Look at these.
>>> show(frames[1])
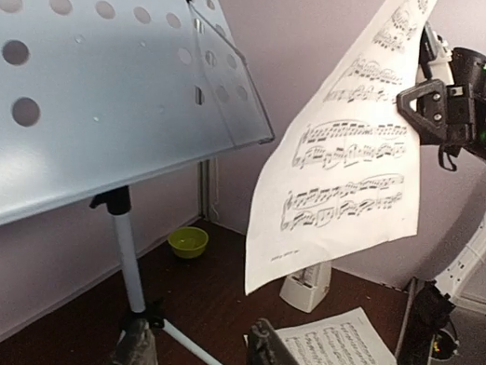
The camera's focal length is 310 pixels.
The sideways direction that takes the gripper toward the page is right.
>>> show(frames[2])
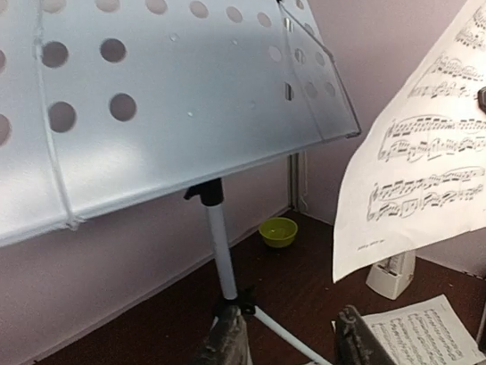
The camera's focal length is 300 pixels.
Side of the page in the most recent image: right.
